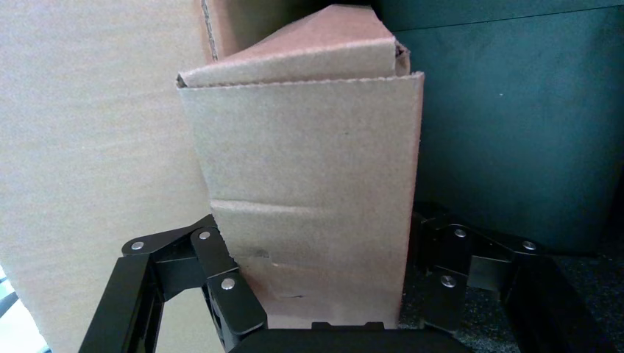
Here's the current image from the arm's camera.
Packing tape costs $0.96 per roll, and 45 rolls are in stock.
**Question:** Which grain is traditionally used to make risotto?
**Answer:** Rice

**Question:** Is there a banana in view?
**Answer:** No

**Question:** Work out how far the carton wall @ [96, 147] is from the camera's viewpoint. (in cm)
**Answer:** Approximately 17.3 cm.

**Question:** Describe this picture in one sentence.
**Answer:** A black gripper is positioned around a creased brown cardboard box, with a larger cardboard panel on the left and a dark green surface on the right.

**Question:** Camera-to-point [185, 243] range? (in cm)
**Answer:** Its depth is about 12.3 cm.

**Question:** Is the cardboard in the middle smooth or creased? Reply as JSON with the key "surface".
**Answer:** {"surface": "creased"}

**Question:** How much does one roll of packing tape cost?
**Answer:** $0.96 per roll

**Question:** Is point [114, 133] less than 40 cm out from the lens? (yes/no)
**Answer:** Yes

